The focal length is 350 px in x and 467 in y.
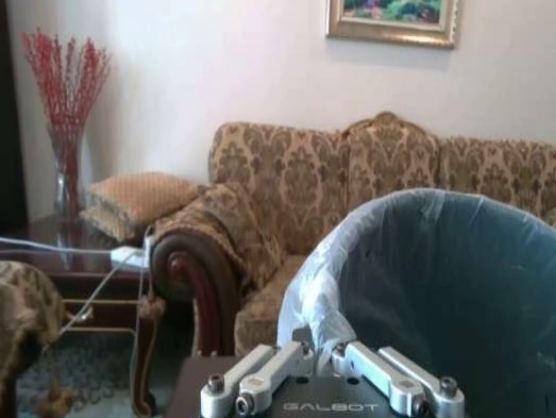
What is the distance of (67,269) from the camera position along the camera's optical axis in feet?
4.843

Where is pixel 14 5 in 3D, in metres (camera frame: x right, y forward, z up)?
(-1.498, 2.104, 0.866)

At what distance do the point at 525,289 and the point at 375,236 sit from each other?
12.1 cm

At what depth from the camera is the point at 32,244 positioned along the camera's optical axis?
5.421ft

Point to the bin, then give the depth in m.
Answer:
[488, 284], 0.276 m

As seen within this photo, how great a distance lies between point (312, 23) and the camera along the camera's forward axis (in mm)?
2122

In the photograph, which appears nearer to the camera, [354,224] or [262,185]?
[354,224]

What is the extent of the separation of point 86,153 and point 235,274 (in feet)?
4.441

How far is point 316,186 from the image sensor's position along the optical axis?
6.238 ft

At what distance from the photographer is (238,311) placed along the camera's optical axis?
1389mm

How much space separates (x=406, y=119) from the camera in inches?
86.01

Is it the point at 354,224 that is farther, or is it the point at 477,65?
the point at 477,65

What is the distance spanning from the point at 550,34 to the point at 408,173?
123.8 centimetres

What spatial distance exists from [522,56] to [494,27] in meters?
0.241

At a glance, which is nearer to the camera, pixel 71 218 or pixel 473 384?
pixel 473 384

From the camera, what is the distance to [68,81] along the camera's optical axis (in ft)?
6.689

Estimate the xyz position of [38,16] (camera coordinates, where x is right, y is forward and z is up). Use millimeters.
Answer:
(-1374, 2112, 830)

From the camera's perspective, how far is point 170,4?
2.107 meters
